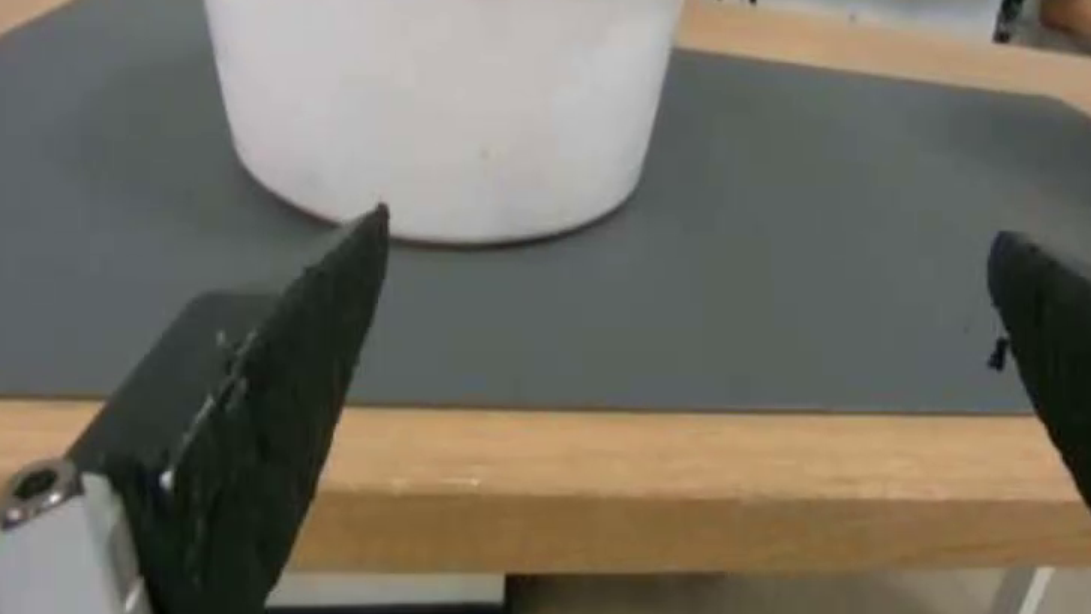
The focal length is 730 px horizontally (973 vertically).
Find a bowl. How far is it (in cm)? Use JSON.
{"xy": [435, 35], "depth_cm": 24.9}
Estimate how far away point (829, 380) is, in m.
0.28
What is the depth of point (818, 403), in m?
0.27
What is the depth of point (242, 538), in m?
0.09
